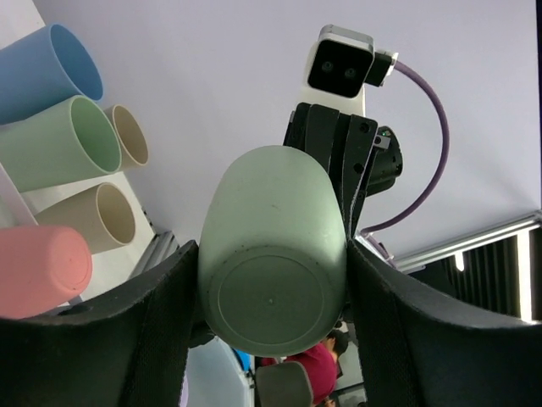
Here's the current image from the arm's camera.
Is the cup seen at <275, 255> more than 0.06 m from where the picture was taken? Yep
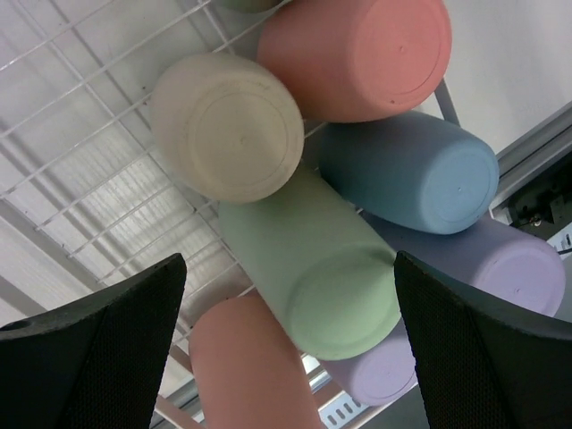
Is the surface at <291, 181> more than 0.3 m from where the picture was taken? Nope
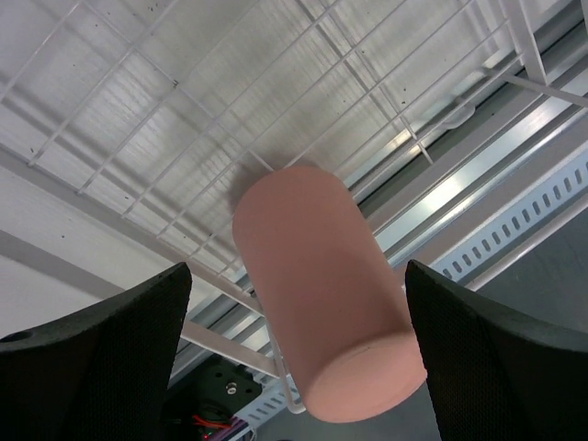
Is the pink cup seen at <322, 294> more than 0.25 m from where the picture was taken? Nope
